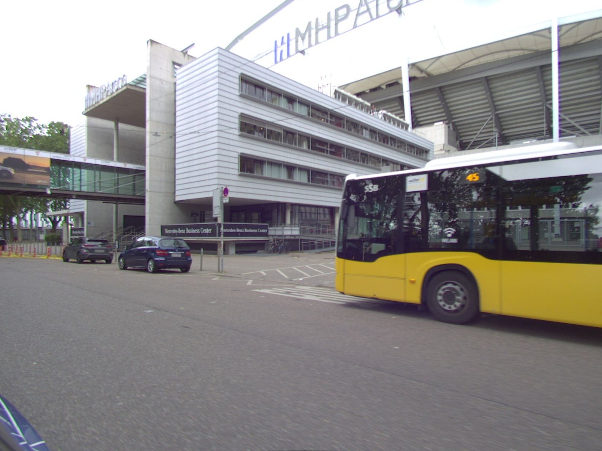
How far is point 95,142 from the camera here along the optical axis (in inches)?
1643

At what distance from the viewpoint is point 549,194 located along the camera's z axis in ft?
24.9

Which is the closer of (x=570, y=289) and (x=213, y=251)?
(x=570, y=289)

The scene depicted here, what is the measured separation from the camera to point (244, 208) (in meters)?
38.8

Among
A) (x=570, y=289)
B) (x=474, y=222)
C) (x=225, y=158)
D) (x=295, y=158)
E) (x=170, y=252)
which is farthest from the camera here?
(x=295, y=158)

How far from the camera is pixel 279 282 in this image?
44.6 ft

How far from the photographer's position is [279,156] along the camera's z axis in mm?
31179

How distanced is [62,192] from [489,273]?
111 feet

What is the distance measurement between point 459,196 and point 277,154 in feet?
77.2

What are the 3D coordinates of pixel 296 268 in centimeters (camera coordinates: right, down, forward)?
(-21, 200, 1786)

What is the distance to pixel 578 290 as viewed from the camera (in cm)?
539

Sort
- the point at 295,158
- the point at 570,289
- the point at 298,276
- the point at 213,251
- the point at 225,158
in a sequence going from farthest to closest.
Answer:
the point at 295,158, the point at 213,251, the point at 225,158, the point at 298,276, the point at 570,289

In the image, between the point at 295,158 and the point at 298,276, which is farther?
the point at 295,158

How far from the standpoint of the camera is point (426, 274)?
701 centimetres

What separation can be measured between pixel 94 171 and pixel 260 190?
18748 mm

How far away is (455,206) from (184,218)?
2841 centimetres

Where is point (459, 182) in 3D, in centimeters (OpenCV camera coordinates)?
(285, -75, 671)

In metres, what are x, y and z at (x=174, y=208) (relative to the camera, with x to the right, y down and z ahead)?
(-11.07, -1.44, 32.97)

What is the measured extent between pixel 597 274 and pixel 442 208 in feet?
12.0

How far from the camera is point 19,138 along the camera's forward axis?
66146 millimetres

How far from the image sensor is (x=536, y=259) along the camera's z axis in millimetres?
5815

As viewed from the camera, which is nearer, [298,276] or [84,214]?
[298,276]

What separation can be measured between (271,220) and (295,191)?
3.28 metres
